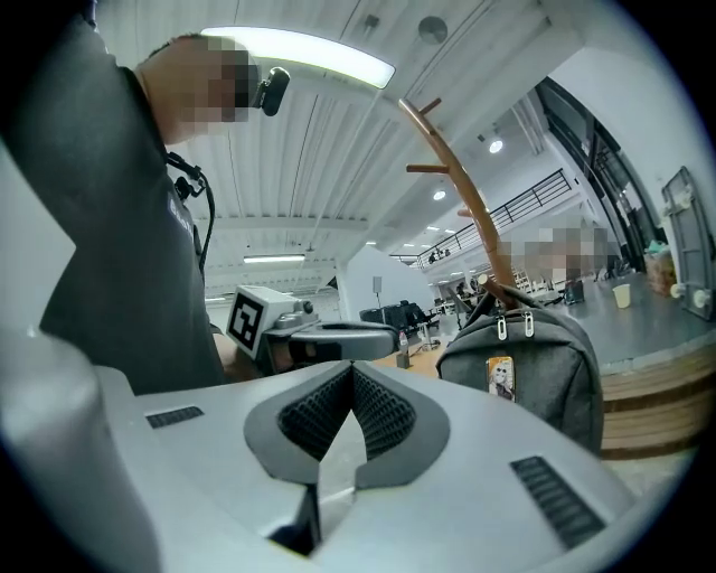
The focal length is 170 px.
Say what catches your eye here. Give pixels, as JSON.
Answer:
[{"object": "bag", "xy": [537, 359]}]

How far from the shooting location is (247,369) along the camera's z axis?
168 mm
